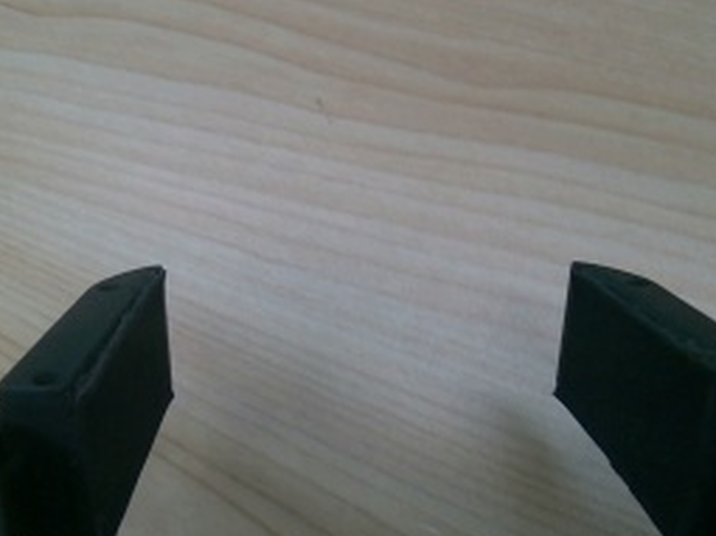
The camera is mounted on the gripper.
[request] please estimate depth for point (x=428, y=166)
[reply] 14.7 cm
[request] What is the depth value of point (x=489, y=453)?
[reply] 11.4 cm
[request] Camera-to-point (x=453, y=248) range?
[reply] 13.6 cm
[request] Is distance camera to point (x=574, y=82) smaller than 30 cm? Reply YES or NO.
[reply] YES
